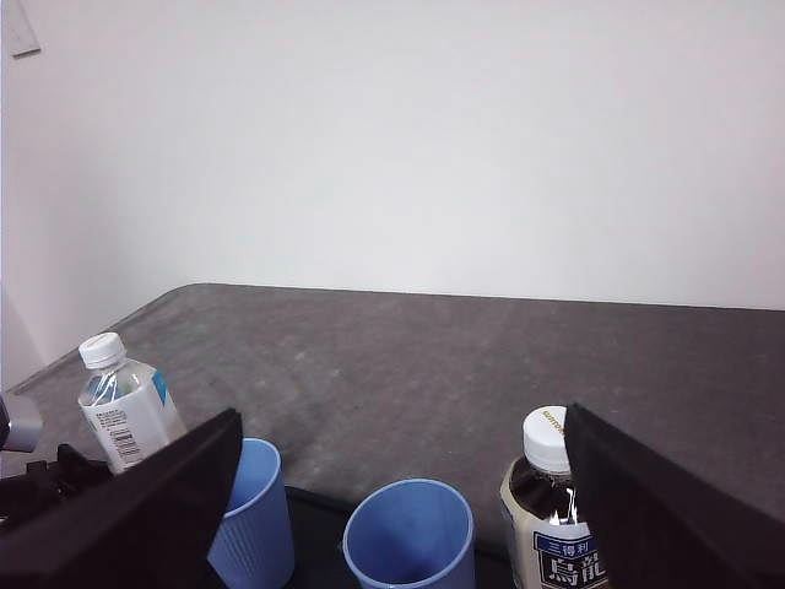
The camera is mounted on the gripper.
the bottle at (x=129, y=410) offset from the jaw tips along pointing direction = 27.0 cm
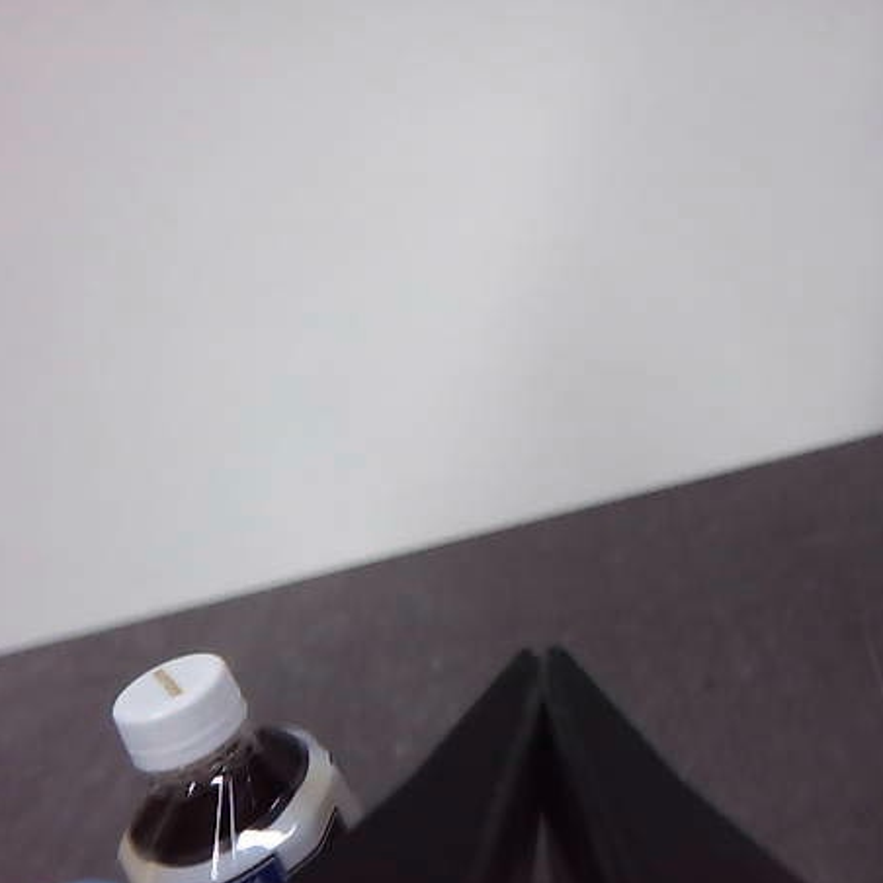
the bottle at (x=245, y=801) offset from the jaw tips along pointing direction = 8.9 cm
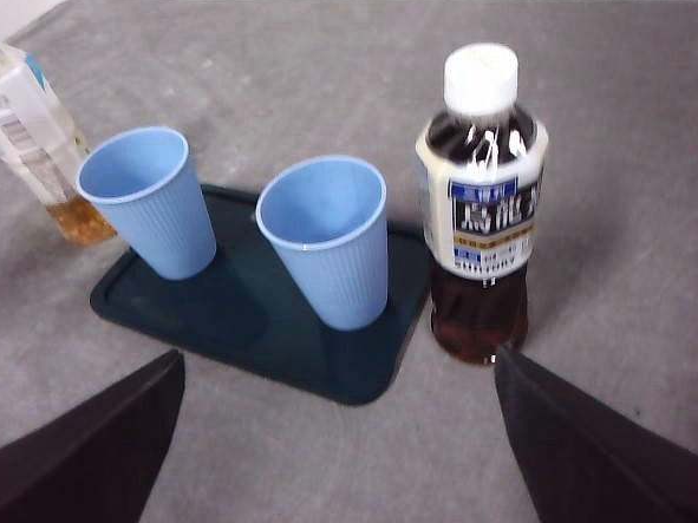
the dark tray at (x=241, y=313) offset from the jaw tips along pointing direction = 25.9 cm
